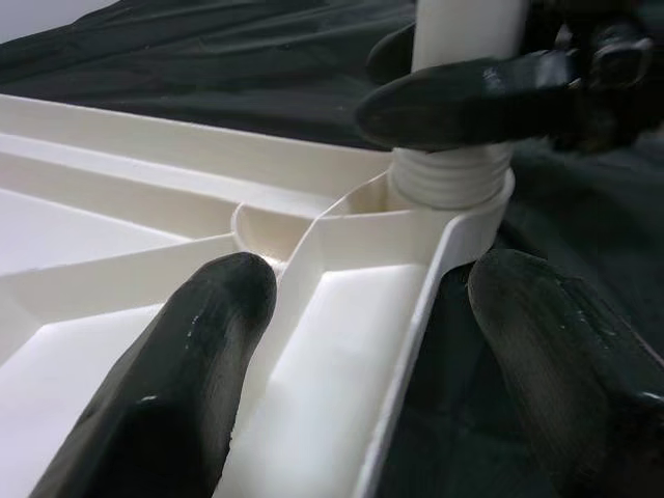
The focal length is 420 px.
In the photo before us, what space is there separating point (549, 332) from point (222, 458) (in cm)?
5.8

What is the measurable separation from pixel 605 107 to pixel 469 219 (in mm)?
61

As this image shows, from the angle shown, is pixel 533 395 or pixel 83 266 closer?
pixel 533 395

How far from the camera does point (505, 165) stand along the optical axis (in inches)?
6.27

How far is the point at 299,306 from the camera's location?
17.6 centimetres

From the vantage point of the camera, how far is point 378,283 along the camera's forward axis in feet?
0.606

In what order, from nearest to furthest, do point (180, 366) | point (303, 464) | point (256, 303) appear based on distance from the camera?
1. point (180, 366)
2. point (256, 303)
3. point (303, 464)

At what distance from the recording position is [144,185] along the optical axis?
0.794 feet

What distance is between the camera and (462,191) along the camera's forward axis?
0.159m

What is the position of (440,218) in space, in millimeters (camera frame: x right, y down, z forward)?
(42, -11, 171)

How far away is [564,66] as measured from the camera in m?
0.118

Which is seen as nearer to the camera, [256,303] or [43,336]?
[256,303]

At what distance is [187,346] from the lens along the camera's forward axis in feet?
0.204

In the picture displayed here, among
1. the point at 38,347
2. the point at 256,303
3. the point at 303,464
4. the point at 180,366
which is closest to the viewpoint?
the point at 180,366

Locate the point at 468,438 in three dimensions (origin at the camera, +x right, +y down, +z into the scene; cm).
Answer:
(4.4, 6.5, 14.0)

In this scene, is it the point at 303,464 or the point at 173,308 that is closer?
the point at 173,308

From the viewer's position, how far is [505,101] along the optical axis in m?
0.118

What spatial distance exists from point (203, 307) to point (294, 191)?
16.1 centimetres

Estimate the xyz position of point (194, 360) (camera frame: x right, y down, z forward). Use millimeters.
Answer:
(-21, 17, 61)

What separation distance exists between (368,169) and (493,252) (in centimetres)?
11.8

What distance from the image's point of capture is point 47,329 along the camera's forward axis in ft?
0.629

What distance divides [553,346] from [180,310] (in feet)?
0.199

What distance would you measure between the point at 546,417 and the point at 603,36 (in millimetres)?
103
